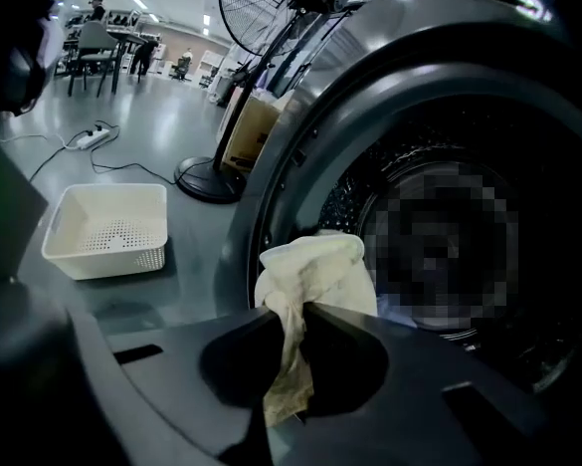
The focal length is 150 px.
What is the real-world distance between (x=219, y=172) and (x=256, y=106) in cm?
45.1

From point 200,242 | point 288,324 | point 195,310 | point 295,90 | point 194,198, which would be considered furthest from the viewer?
point 194,198

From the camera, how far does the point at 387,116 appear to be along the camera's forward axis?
0.091 meters

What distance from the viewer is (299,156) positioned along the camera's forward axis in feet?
0.506

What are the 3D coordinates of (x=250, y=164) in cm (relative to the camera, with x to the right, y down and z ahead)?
(-30.5, -50.2, 103.9)

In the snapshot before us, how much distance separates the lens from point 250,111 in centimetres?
72.4

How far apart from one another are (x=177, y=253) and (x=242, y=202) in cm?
38.6

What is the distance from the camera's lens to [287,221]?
0.180 m

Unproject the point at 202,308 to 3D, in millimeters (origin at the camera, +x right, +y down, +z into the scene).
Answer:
(-272, 230, 401)

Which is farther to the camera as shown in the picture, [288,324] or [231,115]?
[231,115]

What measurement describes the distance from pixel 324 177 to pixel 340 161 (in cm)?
2.3

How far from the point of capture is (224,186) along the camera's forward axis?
2.500 ft

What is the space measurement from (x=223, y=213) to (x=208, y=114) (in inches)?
76.15

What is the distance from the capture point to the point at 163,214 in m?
0.368

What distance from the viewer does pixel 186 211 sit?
58.1 centimetres

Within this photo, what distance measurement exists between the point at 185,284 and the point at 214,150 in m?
1.039

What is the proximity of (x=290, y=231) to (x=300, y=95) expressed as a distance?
0.171m

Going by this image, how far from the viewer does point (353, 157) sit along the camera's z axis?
0.130 m

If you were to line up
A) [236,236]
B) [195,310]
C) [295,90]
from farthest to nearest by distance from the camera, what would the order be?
[195,310]
[236,236]
[295,90]

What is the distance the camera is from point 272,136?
0.625 ft

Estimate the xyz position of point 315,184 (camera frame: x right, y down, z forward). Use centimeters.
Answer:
(2.6, -5.1, 15.2)

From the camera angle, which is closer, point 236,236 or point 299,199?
point 299,199

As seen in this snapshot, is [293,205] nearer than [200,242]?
Yes
